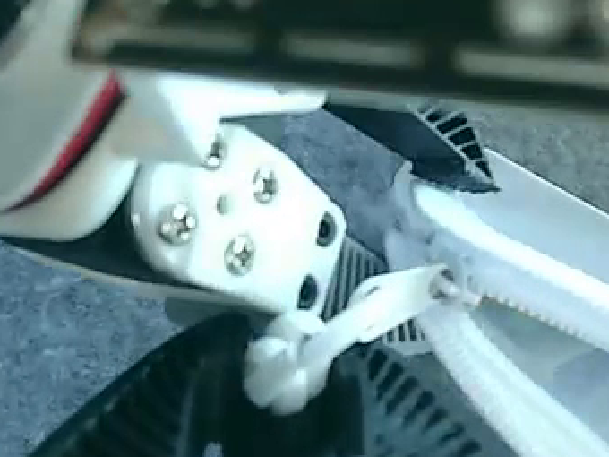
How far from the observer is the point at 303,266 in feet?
0.448

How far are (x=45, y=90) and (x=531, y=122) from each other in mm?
304

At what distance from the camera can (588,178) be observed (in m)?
0.360

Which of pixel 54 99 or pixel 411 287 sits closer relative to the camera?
pixel 54 99

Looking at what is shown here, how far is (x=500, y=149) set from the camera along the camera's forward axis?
1.148ft

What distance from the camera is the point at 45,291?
255mm

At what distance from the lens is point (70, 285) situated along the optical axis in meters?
0.258

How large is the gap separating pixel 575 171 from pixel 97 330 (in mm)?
221

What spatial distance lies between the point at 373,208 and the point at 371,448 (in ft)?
0.707

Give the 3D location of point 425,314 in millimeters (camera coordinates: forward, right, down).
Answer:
(137, 21, 15)

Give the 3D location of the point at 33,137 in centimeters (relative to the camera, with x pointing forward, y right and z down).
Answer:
(9.9, -3.3, -1.1)

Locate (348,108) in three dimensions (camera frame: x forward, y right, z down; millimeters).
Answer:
(171, 9, -26)

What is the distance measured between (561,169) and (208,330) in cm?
27.1

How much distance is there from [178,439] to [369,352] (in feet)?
0.103

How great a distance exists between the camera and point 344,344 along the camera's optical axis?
12.0 centimetres

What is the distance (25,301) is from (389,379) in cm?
17.2

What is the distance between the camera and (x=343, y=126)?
328 millimetres

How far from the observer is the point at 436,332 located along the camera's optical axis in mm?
135

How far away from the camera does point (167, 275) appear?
113 mm
